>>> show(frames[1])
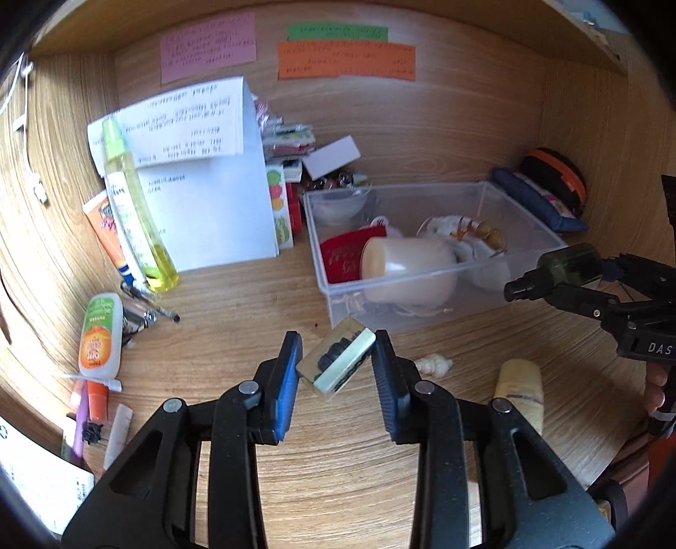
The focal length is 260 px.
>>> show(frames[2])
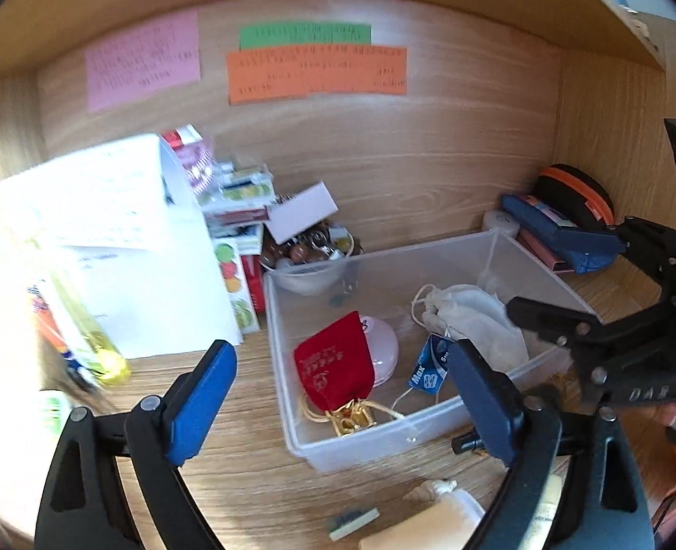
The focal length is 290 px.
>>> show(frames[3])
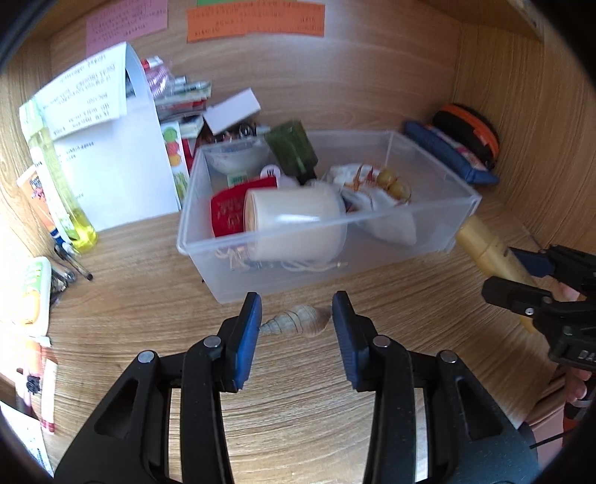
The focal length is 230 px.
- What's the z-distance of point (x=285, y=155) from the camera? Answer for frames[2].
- 30.7 cm.
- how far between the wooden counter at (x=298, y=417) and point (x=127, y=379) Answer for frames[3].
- 10.3 cm.
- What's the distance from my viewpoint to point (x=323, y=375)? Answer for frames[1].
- 9.4 cm.
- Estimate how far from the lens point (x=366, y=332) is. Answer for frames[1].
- 10.6 cm.
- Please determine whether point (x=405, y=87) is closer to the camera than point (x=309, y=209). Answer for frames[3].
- No.
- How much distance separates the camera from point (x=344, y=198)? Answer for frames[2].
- 35.7 cm.
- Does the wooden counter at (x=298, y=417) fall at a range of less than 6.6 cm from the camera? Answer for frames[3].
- No.
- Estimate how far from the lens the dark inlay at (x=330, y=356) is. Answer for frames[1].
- 9.9 cm.
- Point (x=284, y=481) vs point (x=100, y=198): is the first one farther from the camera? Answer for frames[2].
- Yes.
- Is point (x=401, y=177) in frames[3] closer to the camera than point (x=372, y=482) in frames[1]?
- No.
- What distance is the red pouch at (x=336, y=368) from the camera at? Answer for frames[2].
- 19.7 cm.
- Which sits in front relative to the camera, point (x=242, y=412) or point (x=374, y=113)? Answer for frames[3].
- Point (x=242, y=412).
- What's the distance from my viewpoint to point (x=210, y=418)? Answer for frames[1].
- 6.7 cm.
